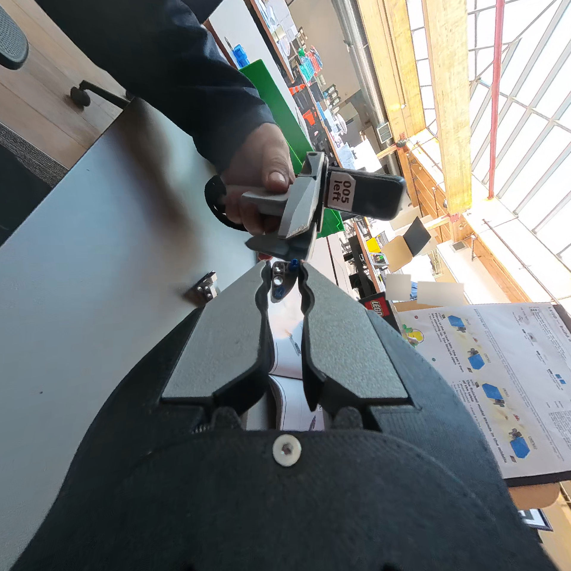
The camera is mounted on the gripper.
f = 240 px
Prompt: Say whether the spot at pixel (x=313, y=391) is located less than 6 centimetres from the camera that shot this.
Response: No.

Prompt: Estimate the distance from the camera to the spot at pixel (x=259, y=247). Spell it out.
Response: Twenty-one centimetres.

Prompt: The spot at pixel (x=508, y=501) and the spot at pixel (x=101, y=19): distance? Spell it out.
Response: Thirty-six centimetres.

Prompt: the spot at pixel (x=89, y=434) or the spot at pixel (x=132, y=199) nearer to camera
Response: The spot at pixel (x=89, y=434).

